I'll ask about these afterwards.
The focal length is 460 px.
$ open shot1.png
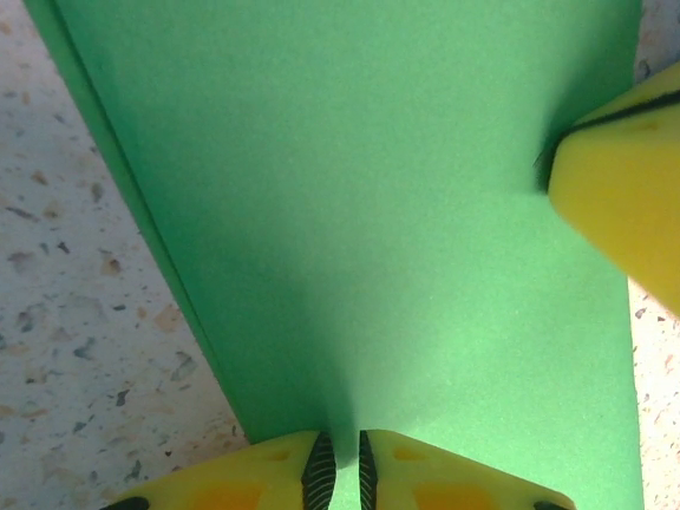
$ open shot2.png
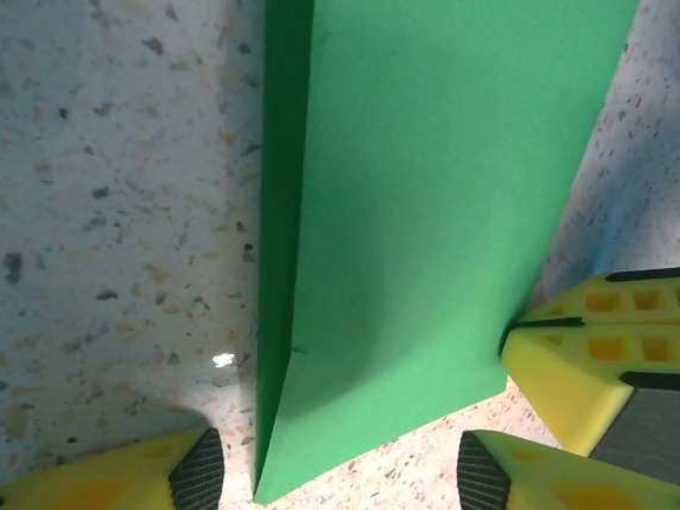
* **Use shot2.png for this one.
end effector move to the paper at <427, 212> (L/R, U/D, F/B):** 0.020 meters to the right, 0.039 meters up and 0.035 meters forward
